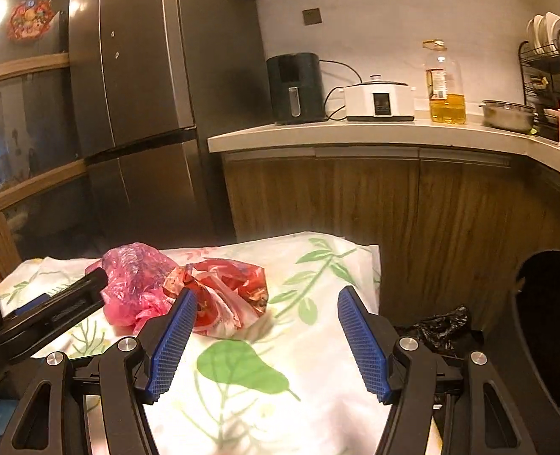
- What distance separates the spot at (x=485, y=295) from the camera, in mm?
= 675
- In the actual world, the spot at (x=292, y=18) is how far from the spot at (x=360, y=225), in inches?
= 42.3
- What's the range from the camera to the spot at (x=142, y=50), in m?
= 0.612
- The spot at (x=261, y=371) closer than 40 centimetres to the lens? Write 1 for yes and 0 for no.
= 1
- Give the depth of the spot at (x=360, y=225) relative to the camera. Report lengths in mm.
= 761
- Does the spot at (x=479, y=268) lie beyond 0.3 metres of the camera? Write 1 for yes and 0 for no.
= 1
